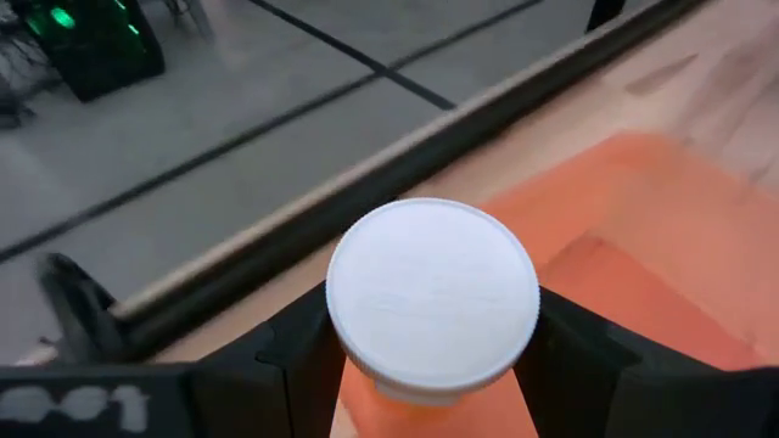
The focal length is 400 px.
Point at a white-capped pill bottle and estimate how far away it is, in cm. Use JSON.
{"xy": [433, 298], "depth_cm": 8.1}
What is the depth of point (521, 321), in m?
0.078
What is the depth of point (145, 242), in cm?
147.9
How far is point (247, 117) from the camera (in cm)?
197.0
